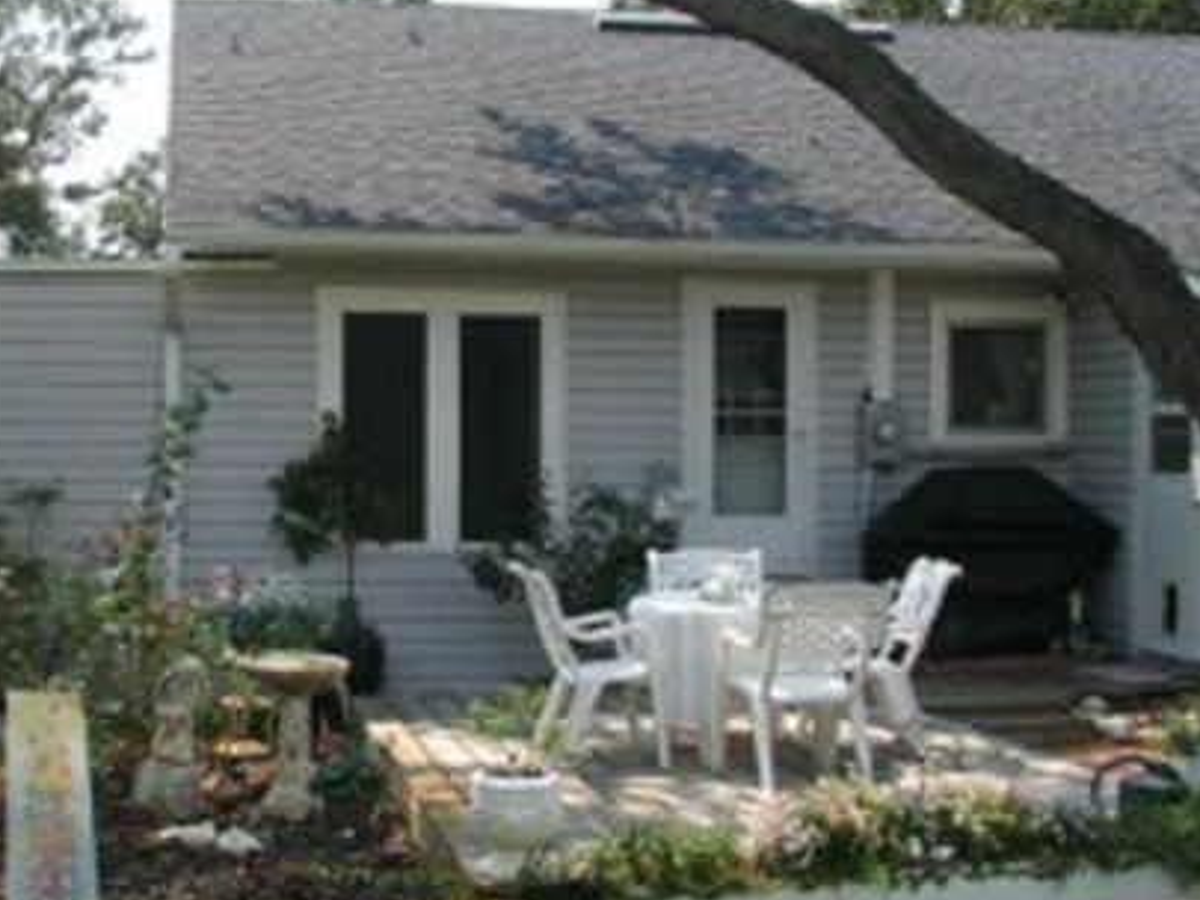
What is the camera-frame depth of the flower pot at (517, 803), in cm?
685.2
